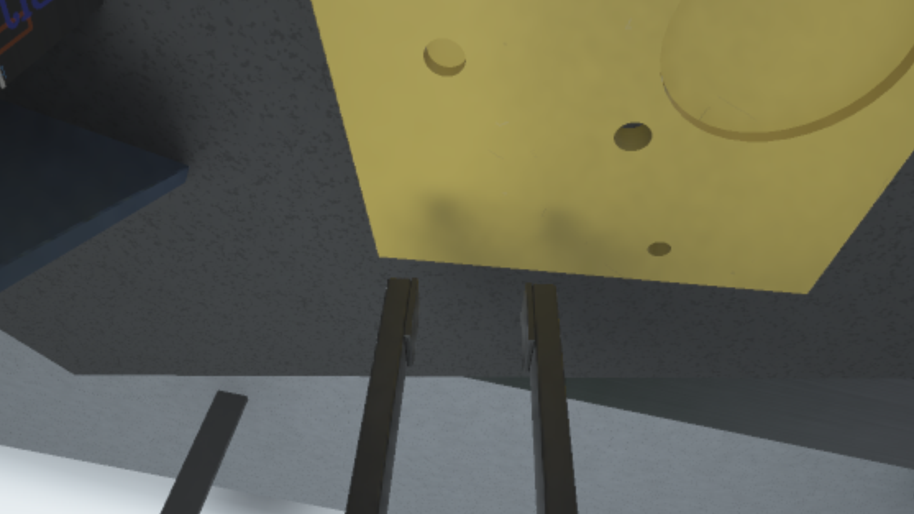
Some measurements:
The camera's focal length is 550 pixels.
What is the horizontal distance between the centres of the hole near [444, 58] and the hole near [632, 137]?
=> 5.3 cm
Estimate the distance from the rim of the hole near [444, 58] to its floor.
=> 0.4 cm
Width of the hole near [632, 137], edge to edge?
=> 1.0 cm
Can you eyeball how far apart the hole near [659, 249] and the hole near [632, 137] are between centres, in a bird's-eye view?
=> 4.8 cm
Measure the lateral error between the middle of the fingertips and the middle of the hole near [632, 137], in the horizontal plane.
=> 4.5 cm
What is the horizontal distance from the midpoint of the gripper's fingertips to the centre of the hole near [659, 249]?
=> 5.9 cm
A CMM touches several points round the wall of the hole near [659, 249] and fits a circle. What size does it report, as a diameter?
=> 0.7 cm
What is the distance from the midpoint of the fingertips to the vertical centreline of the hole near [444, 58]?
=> 4.6 cm
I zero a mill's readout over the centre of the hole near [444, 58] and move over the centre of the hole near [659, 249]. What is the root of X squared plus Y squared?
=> 9.3 cm
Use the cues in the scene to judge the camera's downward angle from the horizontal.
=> 37 degrees
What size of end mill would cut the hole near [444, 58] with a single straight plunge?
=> 1.1 cm
